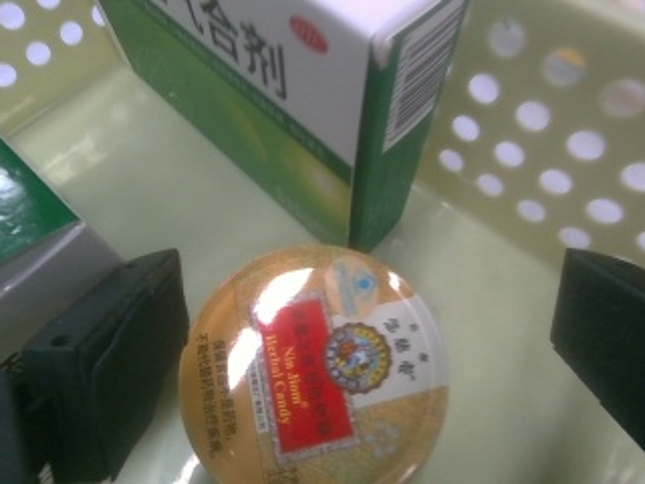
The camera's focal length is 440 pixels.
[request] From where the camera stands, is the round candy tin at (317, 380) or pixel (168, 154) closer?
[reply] the round candy tin at (317, 380)
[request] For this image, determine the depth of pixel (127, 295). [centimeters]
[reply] 7.1 cm
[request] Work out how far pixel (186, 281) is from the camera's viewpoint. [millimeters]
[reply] 151 mm
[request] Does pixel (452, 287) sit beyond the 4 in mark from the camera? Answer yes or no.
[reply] yes
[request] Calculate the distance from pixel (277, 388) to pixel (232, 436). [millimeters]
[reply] 15 mm
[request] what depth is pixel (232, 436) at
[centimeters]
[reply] 10.6 cm
